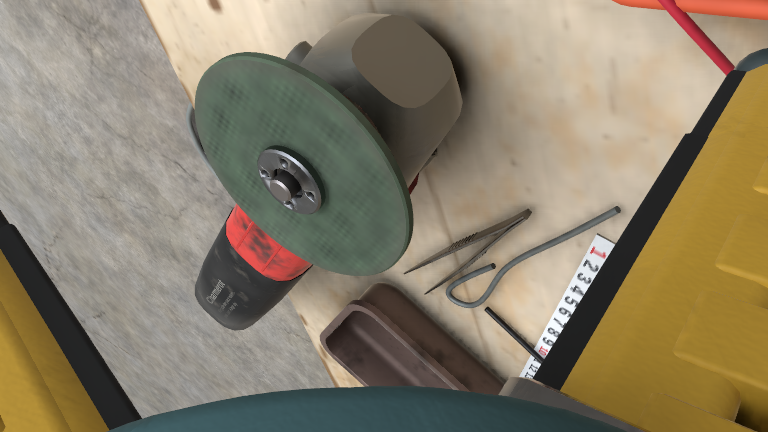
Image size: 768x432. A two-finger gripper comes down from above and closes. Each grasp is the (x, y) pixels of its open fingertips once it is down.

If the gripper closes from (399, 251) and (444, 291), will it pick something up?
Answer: No

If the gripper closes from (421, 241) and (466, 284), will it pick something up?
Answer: Yes

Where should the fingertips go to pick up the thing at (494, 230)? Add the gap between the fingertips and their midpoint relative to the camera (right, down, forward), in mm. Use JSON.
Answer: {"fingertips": [[414, 227], [480, 294]], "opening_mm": 51, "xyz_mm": [34, 25, 386]}

